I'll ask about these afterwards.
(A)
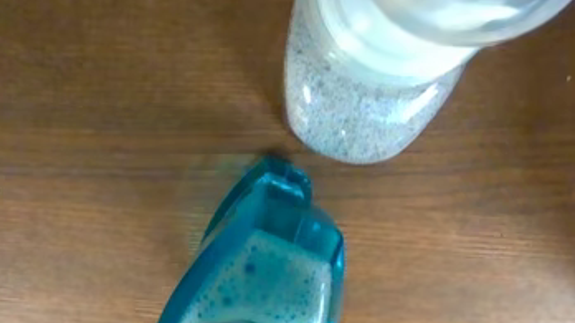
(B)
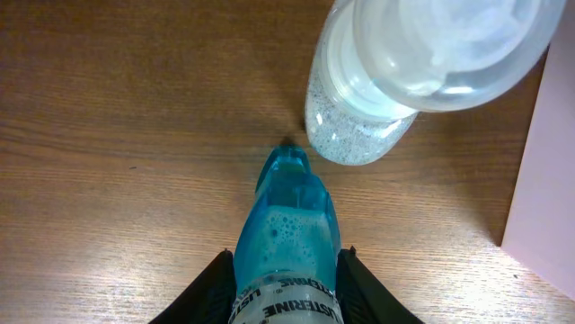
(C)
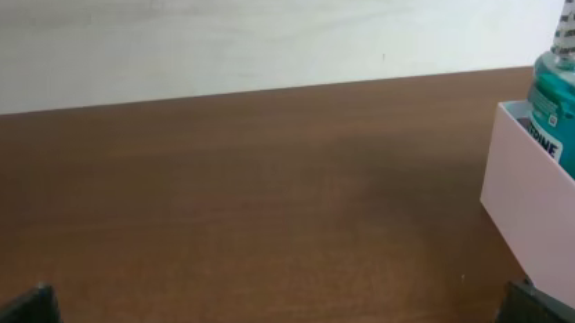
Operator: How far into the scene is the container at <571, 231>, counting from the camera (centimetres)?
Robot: Around 25.0 cm
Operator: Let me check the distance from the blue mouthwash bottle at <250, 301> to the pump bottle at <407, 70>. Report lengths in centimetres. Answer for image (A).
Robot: Around 5.9 cm
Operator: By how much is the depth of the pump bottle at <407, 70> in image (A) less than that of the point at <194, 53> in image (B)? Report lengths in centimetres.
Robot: 9.6 cm
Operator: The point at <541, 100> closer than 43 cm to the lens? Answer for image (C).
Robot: Yep
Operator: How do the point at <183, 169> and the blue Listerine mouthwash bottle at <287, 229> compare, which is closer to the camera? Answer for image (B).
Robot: The blue Listerine mouthwash bottle at <287, 229>
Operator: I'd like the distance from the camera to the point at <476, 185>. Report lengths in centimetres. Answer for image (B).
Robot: Around 21.7 cm
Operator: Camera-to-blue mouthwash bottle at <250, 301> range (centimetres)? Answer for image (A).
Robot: Around 10.4 cm
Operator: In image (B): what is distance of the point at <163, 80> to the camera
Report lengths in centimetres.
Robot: Around 21.8 cm
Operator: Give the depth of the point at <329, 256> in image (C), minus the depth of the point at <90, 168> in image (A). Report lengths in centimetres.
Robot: 9.9 cm
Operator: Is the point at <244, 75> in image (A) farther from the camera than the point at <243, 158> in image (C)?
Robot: Nope
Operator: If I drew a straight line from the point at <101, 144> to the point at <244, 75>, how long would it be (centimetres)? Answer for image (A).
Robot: Around 7.3 cm
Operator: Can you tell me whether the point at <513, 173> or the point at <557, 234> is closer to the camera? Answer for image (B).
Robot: The point at <557, 234>
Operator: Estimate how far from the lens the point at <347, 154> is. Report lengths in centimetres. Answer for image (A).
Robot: Around 14.6 cm
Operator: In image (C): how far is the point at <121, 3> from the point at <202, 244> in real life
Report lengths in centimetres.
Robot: Around 34.9 cm
